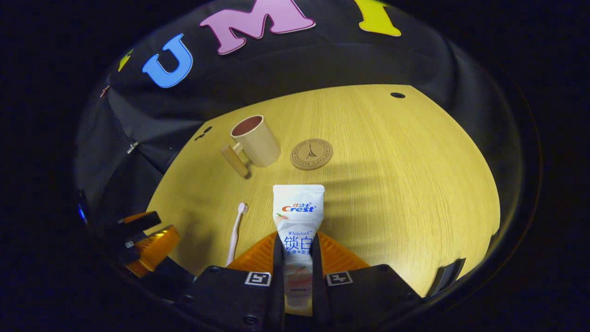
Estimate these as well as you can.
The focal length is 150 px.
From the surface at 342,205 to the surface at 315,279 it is sixteen centimetres.
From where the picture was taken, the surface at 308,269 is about nine centimetres away.
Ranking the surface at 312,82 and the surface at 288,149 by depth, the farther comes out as the surface at 312,82.
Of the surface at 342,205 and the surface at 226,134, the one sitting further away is the surface at 226,134.
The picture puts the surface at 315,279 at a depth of six centimetres.
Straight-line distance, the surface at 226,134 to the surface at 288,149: thirty-two centimetres.
